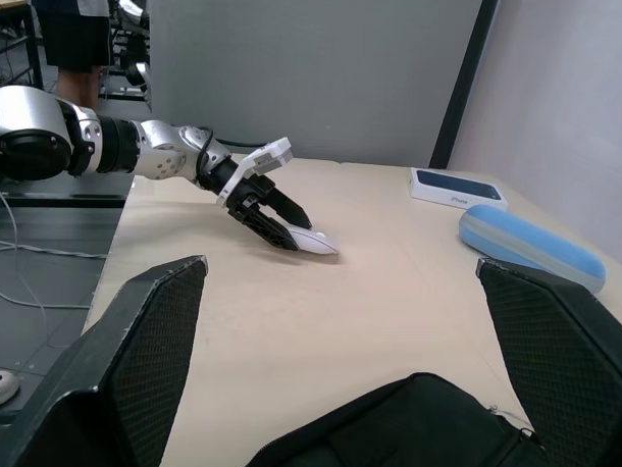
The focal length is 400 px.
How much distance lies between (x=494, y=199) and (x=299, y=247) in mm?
437

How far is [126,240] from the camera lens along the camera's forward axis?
451mm

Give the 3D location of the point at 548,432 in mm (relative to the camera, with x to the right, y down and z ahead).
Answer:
(44, 37, 73)

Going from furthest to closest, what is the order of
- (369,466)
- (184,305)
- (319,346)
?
(319,346), (369,466), (184,305)

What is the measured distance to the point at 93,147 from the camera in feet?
1.28

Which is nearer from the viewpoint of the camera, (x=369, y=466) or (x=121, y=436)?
(x=121, y=436)

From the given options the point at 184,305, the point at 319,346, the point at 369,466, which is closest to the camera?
the point at 184,305

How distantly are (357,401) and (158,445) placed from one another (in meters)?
0.26

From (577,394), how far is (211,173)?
0.47 meters

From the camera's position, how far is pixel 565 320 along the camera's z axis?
6.9 centimetres

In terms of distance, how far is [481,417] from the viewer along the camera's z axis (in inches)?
12.00

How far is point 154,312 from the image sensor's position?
71mm

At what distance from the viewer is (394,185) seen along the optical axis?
0.79m

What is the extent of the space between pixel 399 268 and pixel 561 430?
0.46 meters

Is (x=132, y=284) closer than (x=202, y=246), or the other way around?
(x=132, y=284)

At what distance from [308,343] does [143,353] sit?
0.33 metres

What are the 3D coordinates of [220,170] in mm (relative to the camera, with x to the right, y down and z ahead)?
(-110, -76, 489)

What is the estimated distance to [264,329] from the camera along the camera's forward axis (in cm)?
38.3

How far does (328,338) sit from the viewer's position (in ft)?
1.28

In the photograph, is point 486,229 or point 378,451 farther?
point 486,229

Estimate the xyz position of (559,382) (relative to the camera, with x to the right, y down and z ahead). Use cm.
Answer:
(4.4, 2.7, 7.0)

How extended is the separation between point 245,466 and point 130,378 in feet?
0.84

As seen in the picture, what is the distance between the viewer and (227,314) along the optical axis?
391 millimetres
